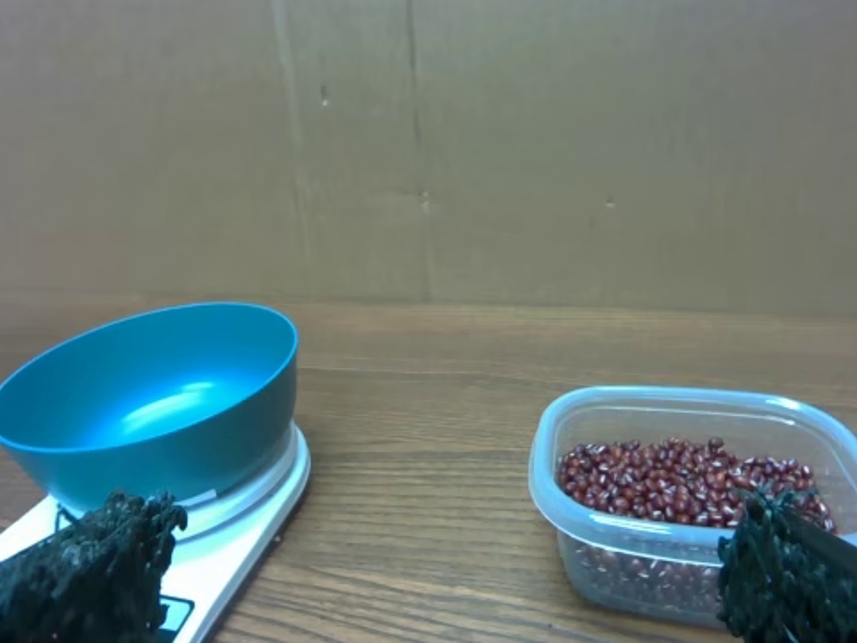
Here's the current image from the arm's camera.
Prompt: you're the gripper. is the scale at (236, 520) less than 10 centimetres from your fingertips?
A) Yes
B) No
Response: B

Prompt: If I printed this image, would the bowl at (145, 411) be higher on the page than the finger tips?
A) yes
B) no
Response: A

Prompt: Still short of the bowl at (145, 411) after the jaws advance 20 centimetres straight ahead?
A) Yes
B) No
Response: A

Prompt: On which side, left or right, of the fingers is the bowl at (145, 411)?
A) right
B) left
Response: B

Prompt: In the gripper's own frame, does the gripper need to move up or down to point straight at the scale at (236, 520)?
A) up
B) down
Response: B

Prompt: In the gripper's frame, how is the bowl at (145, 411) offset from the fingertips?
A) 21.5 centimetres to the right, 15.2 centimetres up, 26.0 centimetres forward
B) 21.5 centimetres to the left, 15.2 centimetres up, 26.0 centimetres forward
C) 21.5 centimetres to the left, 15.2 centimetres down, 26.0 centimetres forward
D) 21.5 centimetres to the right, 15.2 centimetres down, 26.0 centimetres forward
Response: C

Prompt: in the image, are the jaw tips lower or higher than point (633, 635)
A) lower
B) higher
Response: B

